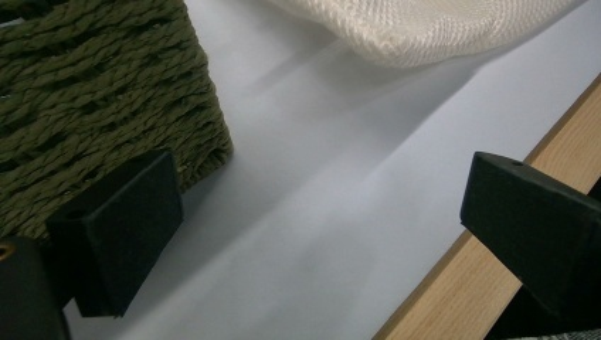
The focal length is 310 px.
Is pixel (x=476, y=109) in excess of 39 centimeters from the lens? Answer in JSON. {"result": false}
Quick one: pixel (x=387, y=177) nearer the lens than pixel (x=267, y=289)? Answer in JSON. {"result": false}
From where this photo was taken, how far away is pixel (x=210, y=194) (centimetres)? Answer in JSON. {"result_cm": 14.1}
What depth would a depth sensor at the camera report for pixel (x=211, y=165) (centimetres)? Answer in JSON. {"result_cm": 14.3}
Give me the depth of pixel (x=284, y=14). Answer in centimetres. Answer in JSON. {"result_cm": 20.2}
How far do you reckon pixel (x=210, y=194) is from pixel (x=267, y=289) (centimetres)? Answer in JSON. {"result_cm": 5.0}
